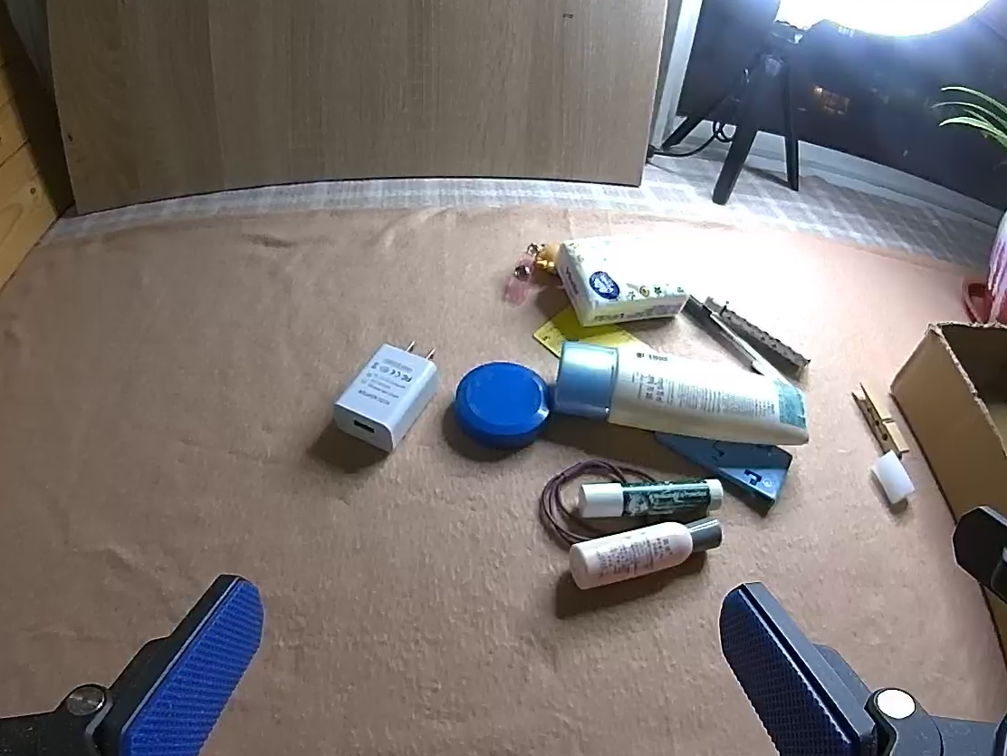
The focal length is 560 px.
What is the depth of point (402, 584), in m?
0.233
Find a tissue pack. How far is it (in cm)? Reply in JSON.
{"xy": [621, 281], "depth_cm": 32.6}
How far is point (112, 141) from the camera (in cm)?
38.0
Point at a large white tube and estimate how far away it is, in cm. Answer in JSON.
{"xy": [680, 396], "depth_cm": 27.1}
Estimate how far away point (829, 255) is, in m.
0.434
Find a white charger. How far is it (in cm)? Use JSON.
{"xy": [386, 396], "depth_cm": 26.9}
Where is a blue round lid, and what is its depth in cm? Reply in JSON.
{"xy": [501, 403], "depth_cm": 28.3}
